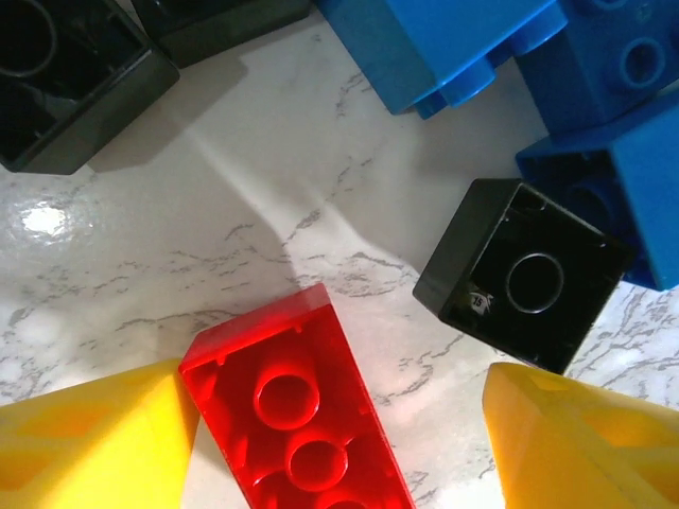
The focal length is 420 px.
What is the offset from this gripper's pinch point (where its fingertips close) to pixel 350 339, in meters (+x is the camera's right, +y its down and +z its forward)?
(0.002, -0.008, 0.010)

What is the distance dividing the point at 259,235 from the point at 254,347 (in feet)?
0.09

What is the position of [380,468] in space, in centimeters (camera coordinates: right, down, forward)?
(0.9, 4.8, 9.1)

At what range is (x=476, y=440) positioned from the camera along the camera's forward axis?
0.377ft

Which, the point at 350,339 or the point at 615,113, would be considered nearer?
the point at 615,113

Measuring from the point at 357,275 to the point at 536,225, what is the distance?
42 mm

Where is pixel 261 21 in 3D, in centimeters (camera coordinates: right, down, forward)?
(-1.5, -4.7, 8.3)

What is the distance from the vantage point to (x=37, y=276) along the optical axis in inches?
3.67

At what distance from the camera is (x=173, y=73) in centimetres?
8.1

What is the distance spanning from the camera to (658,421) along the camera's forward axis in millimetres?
66

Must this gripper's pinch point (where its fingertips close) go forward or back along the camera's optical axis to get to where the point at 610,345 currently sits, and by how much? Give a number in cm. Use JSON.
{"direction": "forward", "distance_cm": 2.0}

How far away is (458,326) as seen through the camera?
0.08m

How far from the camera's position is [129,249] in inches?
3.73

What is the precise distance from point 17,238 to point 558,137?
0.409 feet

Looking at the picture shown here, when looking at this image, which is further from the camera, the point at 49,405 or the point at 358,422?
the point at 358,422

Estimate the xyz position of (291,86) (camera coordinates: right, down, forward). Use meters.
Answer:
(-0.011, -0.038, 0.093)

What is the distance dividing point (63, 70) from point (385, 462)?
0.10 metres

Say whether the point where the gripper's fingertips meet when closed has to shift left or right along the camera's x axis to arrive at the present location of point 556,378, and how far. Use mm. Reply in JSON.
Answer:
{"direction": "right", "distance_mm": 42}

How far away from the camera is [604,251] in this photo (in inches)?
3.24

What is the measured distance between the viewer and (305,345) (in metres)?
0.09

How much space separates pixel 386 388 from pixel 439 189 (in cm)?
5.3

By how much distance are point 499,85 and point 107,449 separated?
0.11 meters

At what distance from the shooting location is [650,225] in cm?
7.5

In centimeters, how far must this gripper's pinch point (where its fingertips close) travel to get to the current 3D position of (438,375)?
3.0
